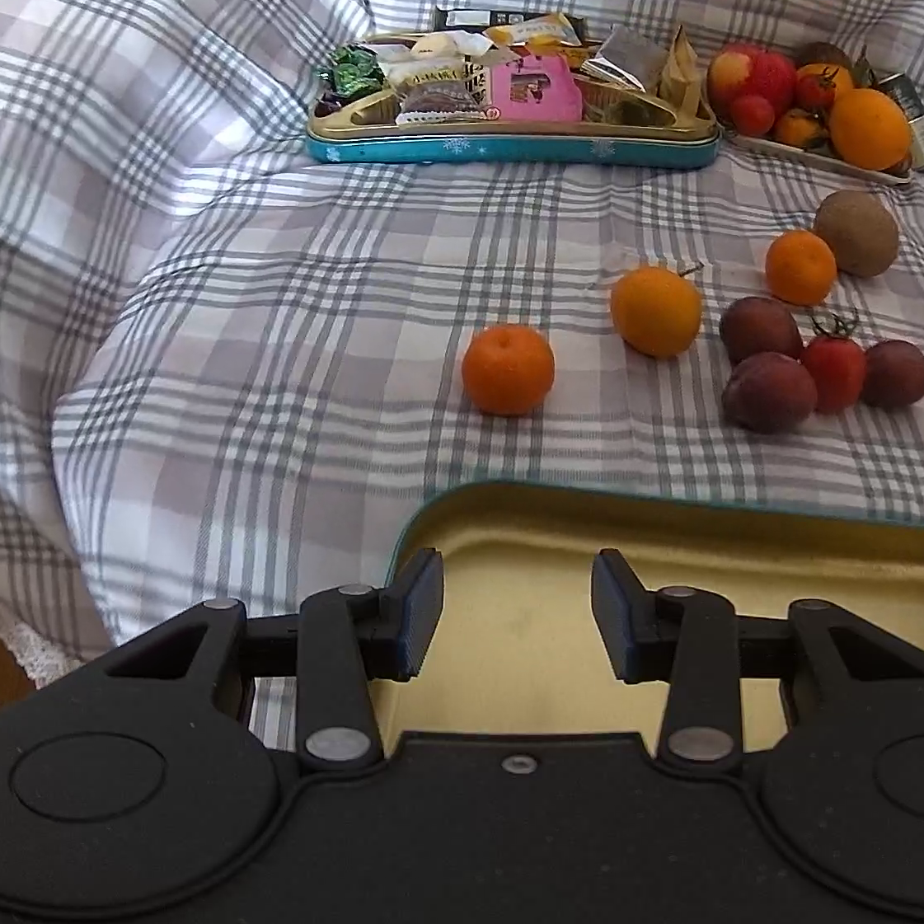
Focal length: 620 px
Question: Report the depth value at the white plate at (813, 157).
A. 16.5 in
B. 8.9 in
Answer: A. 16.5 in

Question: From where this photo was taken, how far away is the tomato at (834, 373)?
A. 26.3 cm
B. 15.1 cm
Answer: A. 26.3 cm

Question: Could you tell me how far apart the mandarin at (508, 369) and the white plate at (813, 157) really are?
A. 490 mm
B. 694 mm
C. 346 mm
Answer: C. 346 mm

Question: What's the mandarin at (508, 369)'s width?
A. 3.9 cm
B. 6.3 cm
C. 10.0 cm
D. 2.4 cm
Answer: A. 3.9 cm

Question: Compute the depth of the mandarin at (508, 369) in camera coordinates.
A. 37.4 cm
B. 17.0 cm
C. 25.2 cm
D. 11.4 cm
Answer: C. 25.2 cm

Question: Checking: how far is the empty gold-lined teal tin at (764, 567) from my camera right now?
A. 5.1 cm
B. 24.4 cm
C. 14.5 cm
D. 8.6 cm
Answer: B. 24.4 cm

